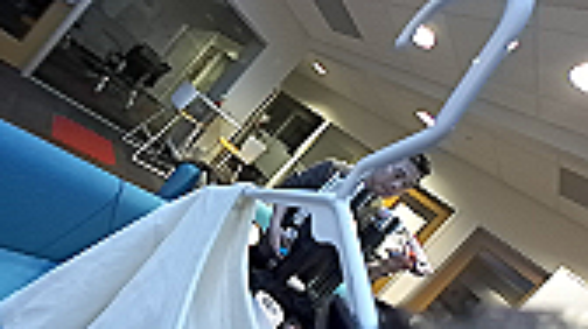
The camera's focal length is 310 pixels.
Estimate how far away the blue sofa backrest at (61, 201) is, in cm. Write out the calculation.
Physical size ≈ 29.7 cm
Endpoints: (37, 252), (82, 161)
Size in pixels = √((82 − 37)² + (252 − 161)²) = 102 px
Depth = focal length × physical size ÷ size in pixels = 310 × 29.7 ÷ 102 = 90.3 cm
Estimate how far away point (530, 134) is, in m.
2.486
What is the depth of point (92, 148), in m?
3.012
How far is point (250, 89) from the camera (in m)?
4.210
